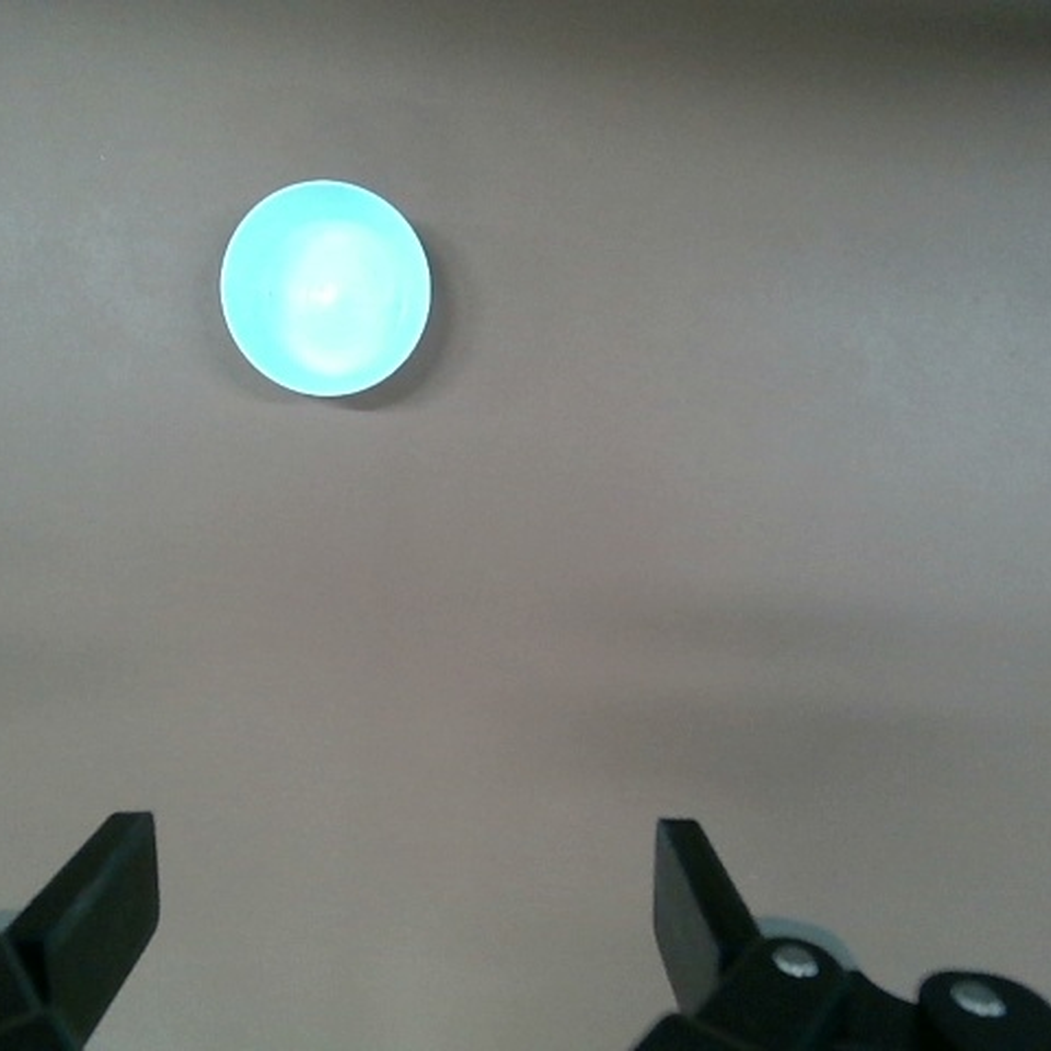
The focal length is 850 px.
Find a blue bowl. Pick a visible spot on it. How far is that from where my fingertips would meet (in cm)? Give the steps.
Where the fingertips would meet: at (413, 837), depth ≈ 16.4 cm
Blue bowl: at (325, 272), depth ≈ 51.6 cm
Forward = object depth - fingertip depth = 51.6 - 16.4 = 35.2 cm
Right of the fingertips ≈ -7.7 cm
Down from the fingertips ≈ -21.6 cm
Total distance = √(forward² + right² + down²) = √(35.2² + (-7.7)² + (-21.6)²) = 42.0 cm
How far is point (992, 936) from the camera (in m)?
0.591
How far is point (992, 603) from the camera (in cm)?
55.8
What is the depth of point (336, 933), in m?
0.585
